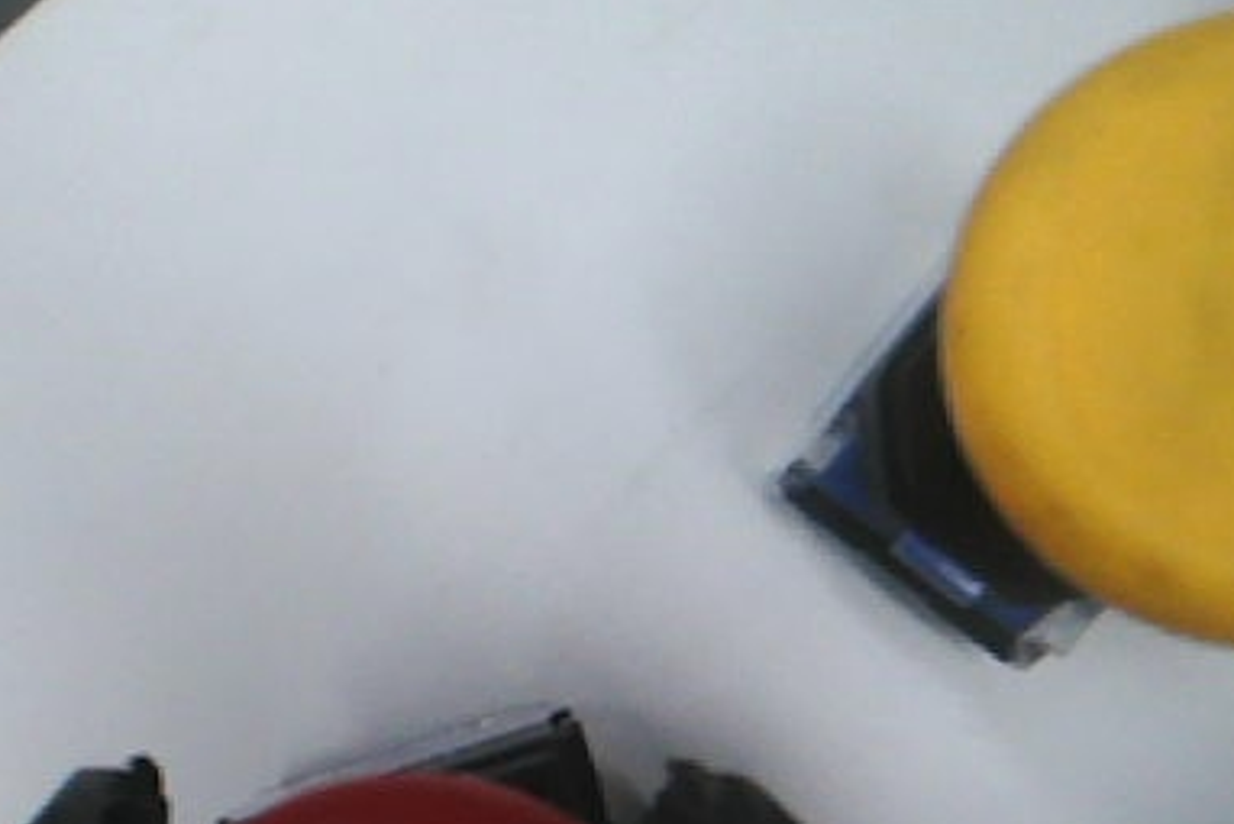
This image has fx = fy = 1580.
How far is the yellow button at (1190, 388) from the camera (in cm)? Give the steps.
True size ≈ 3.5 cm
Opposite edges: (1190, 27), (1190, 631)
Size in pixels = 631 − 27 = 604 px
Depth = focal length × true size ÷ size in pixels = 1580 × 3.5 ÷ 604 = 9.2 cm
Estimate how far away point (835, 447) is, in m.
0.145
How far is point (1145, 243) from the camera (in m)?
0.092
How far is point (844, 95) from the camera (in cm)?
16.8
